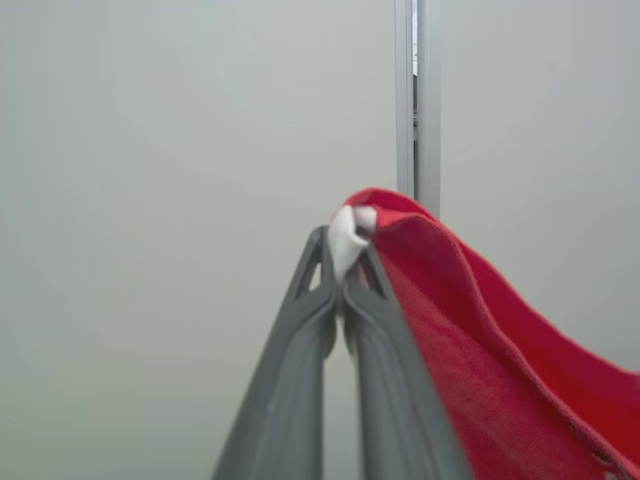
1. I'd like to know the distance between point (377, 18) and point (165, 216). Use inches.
Approximately 18.4in
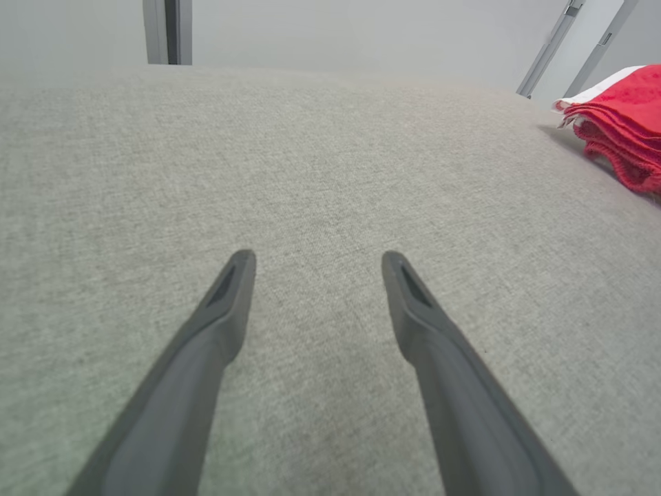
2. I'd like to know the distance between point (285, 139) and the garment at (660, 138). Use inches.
Approximately 12.3in
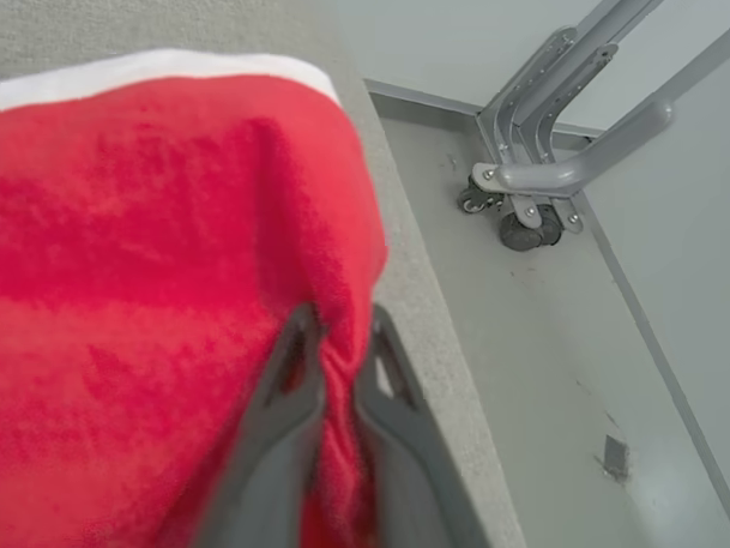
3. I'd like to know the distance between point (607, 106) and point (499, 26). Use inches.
Approximately 9.7in
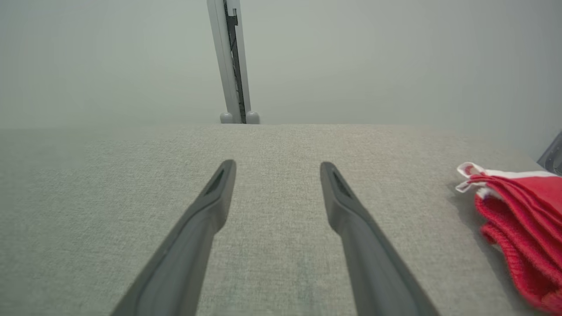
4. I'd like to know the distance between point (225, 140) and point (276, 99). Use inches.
Approximately 13.8in
